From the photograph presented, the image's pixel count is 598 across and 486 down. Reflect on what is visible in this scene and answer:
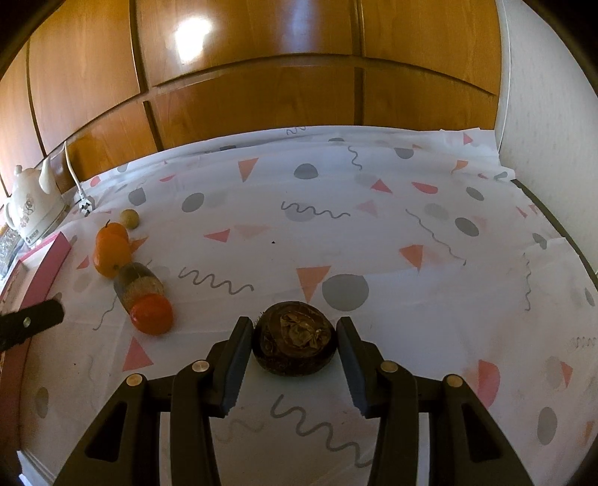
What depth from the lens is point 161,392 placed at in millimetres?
64

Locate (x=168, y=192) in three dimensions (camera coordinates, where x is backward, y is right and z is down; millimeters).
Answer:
(-257, -162, -89)

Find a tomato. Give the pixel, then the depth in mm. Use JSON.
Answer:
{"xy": [151, 313], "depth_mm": 123}

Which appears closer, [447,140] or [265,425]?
[265,425]

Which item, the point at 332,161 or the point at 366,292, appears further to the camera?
the point at 332,161

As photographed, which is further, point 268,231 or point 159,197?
point 159,197

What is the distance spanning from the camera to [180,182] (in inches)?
10.05

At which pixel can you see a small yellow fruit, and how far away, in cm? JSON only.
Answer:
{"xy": [130, 218], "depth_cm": 21.7}

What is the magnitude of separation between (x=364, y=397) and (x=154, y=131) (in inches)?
19.62

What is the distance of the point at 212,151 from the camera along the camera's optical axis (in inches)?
14.39

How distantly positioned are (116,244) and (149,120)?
1.048 ft

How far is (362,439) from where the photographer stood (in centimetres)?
8.4

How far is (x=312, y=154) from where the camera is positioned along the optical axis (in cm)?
26.1

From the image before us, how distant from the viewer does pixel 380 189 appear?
23.9cm

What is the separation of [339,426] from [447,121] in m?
0.547

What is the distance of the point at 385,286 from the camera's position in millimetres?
149

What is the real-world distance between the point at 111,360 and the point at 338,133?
427 millimetres

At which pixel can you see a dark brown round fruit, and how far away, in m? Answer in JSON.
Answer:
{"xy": [293, 342], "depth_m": 0.103}

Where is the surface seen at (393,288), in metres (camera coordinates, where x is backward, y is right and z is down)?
(-0.148, 0.069, 0.019)

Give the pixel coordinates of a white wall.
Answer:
[542, 112]

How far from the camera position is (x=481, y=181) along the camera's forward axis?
258 mm
